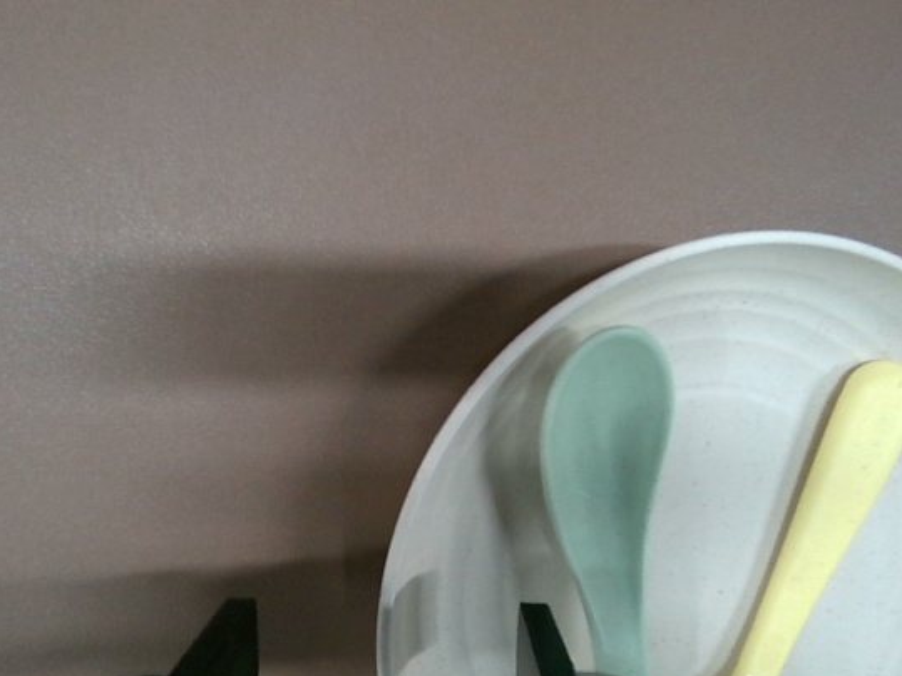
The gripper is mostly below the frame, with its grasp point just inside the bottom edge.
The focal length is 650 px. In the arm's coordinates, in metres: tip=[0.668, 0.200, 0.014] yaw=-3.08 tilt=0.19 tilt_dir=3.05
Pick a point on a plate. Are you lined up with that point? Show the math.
Plate: at (762, 317)
Where the gripper would land: (386, 653)
Error right in the image ≈ 0.111 m
Error up in the image ≈ 0.082 m
Image right, in the arm's axes = (cos(yaw), sin(yaw)) = (cos(-3.08), sin(-3.08)) = (-0.998, -0.062)
Image up, in the arm's axes = (-sin(yaw), cos(yaw)) = (0.062, -0.998)
Move = error right × image right + error up × image up = 0.111 × (-0.998, -0.062) + 0.082 × (0.062, -0.998) = (-0.106, -0.089) m
New position = tip + move = (0.668, 0.200) + (-0.106, -0.089) = (0.562, 0.111) m
Length of the move = √((-0.106)² + (-0.089)²) = 0.138 m
Lined up (within 0.02 m)? 0.138 ≥ 0.02, so no
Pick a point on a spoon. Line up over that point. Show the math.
Spoon: at (606, 419)
Where the gripper would land: (386, 653)
Error right in the image ≈ 0.058 m
Error up in the image ≈ 0.058 m
Image right, in the arm's axes = (cos(yaw), sin(yaw)) = (cos(-3.08), sin(-3.08)) = (-0.998, -0.062)
Image up, in the arm's axes = (-sin(yaw), cos(yaw)) = (0.062, -0.998)
Move = error right × image right + error up × image up = 0.058 × (-0.998, -0.062) + 0.058 × (0.062, -0.998) = (-0.054, -0.061) m
New position = tip + move = (0.668, 0.200) + (-0.054, -0.061) = (0.614, 0.139) m
Length of the move = √((-0.054)² + (-0.061)²) = 0.081 m
Lined up before moving (within 0.02 m)? 0.081 ≥ 0.02, so no
